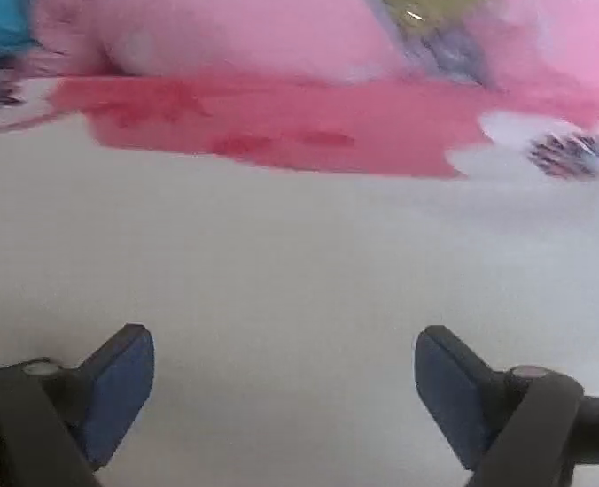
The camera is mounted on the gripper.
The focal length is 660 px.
Work out how far the spot at 166,106 is from the camera's viewpoint. Answer: 61.9 cm
Work out how far the spot at 361,149 is from the camera's viewpoint. Answer: 52.8 cm
Work out how far the spot at 329,27 is from the camera's viewpoint. Answer: 65.0 cm
Work out how far the spot at 343,159 is from the camera's viewpoint. Answer: 50.4 cm
Work out how far the spot at 284,9 is from the camera's viewpoint. Answer: 64.0 cm
Work out how far the spot at 588,138 is from the camera's viewpoint. Answer: 55.7 cm
Give me the range from the camera to the spot at 236,114. Answer: 59.7 cm
how far the spot at 343,159 from the spot at 329,27 Answer: 21.3 cm
